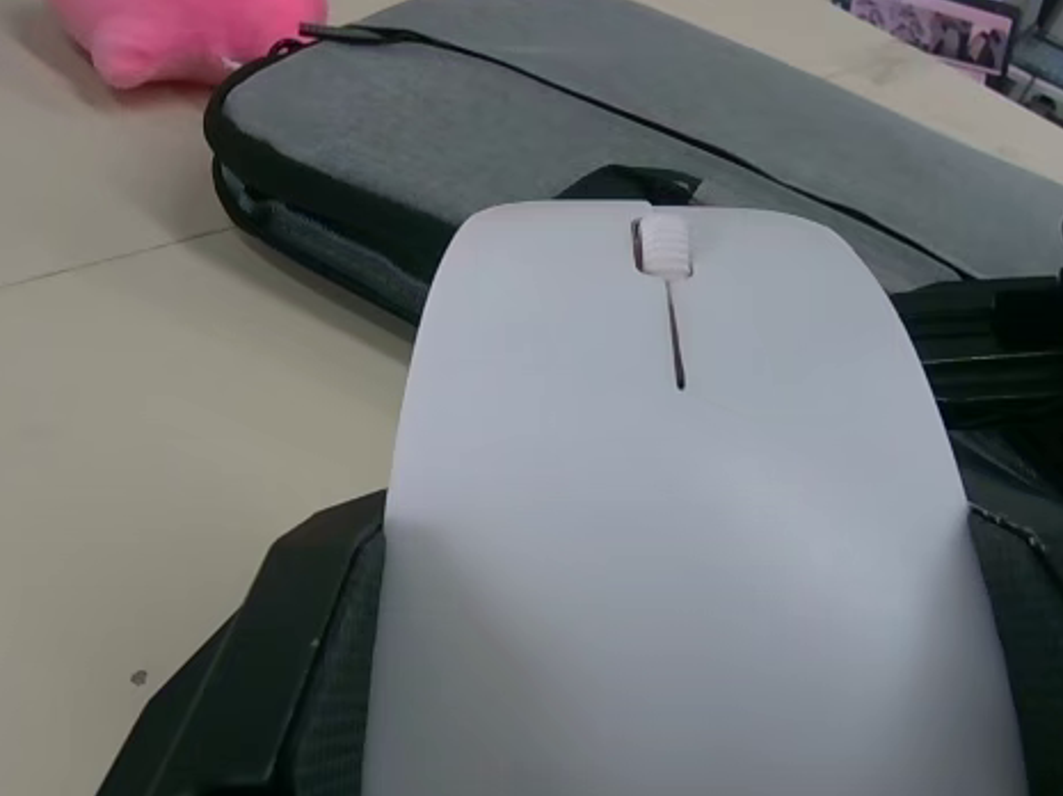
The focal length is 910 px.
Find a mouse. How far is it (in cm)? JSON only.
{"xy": [693, 723], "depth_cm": 6.8}
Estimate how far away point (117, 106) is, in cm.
29.4
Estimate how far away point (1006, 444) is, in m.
0.21
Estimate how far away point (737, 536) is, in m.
0.07
